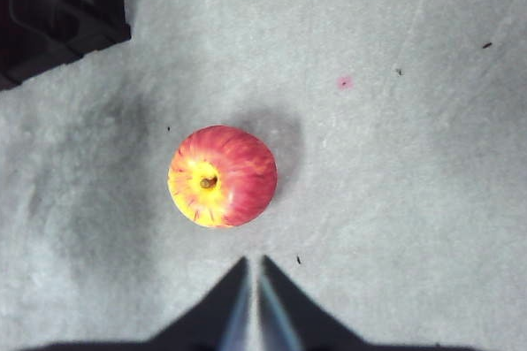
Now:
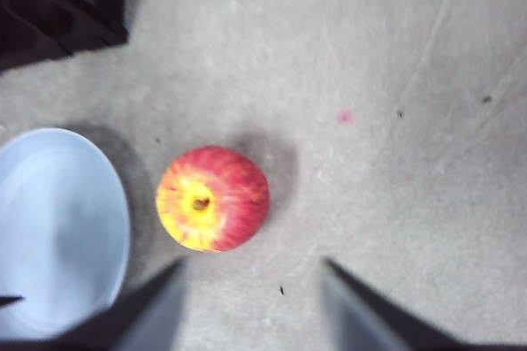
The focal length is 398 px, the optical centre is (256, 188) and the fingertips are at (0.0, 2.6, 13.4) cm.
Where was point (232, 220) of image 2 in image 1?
[239, 195]
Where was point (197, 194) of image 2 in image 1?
[204, 173]
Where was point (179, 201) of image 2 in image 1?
[187, 181]
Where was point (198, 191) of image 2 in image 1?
[205, 170]
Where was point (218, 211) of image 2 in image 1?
[225, 187]
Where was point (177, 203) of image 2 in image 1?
[186, 184]
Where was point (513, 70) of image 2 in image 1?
[512, 10]
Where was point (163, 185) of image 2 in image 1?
[172, 168]
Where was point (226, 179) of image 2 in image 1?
[229, 156]
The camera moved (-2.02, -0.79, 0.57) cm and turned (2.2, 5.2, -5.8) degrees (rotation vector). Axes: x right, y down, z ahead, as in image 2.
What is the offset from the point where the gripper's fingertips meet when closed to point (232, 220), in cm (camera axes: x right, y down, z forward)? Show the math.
Match in image 1: (239, 195)
Lens distortion: small
Corrected for the turn = (239, 195) rotated by (-2.2, -5.2, 5.8) degrees = (201, 207)
Shift in x = 201 − 232 = -31 px
Pixels from centre = 201 − 256 = -55 px
Depth = (focal length × move right − pixels from centre × move ahead) ÷ shift = (398 × (-2.02) − (-55) × 0.57) ÷ (-31) = (-803.96 − (-31.35)) ÷ (-31) = -772.61 ÷ (-31) = 24.9 cm
Right of the camera = (x − centre x) × depth ÷ focal length = (232 − 256) × 24.9 ÷ 398 = -1.5 cm
Down from the camera = (y − centre y) × depth ÷ focal length = (220 − 188) × 24.9 ÷ 398 = 2.0 cm
Offset = (right, down, depth) − fingertips = (-1.5, 2.0, 24.9) − (0.0, 2.6, 13.4) = (-1.5, -0.6, 11.5) cm
Would the fingertips close on that exact spot? no
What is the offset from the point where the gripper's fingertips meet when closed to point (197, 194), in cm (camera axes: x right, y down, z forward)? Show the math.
Match in image 1: (204, 173)
Lens distortion: small
Corrected for the turn = (204, 173) rotated by (-2.2, -5.2, 5.8) degrees = (168, 181)
Shift in x = 168 − 197 = -29 px
Pixels from centre = 168 − 256 = -88 px
Depth = (focal length × move right − pixels from centre × move ahead) ÷ shift = (398 × (-2.02) − (-88) × 0.57) ÷ (-29) = (-803.96 − (-50.16)) ÷ (-29) = -753.8 ÷ (-29) = 26.0 cm
Right of the camera = (x − centre x) × depth ÷ focal length = (197 − 256) × 26.0 ÷ 398 = -3.9 cm
Down from the camera = (y − centre y) × depth ÷ focal length = (194 − 188) × 26.0 ÷ 398 = 0.4 cm
Offset = (right, down, depth) − fingertips = (-3.9, 0.4, 26.0) − (0.0, 2.6, 13.4) = (-3.9, -2.2, 12.6) cm
Would the fingertips close on that exact spot? no
